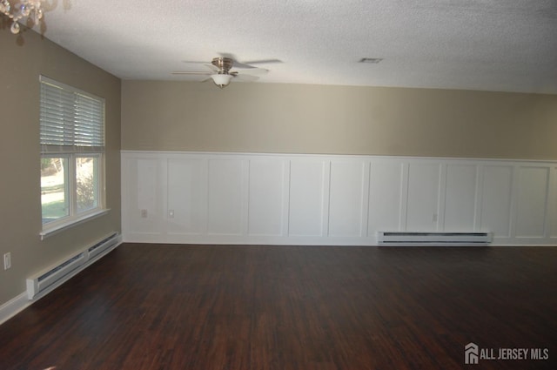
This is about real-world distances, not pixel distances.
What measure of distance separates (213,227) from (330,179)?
6.12ft

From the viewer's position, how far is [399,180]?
18.4ft

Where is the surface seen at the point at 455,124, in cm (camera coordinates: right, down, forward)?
(268, -91, 565)

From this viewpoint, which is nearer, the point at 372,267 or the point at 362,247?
the point at 372,267

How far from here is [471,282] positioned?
13.6 ft

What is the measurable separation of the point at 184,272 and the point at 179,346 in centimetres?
162

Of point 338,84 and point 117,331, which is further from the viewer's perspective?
point 338,84

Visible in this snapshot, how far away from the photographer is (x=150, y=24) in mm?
2953

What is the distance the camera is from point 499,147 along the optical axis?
18.8 feet

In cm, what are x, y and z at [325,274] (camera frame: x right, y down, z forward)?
(55, 103, 429)

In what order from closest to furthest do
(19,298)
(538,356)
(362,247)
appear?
(538,356), (19,298), (362,247)

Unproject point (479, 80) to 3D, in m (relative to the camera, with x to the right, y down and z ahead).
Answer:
(2.62, -1.37, 4.87)

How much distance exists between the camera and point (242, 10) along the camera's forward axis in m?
2.62

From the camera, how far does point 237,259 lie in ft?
15.6

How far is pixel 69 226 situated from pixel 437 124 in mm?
5078

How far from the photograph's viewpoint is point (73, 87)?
3912mm

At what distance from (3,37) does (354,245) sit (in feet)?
15.5

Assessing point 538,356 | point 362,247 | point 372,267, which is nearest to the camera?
point 538,356

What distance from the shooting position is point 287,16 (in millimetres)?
2680

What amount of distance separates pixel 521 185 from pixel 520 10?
4.13 m

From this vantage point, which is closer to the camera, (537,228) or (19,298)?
(19,298)

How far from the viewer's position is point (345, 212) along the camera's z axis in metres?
5.58

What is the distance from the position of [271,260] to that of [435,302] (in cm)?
199
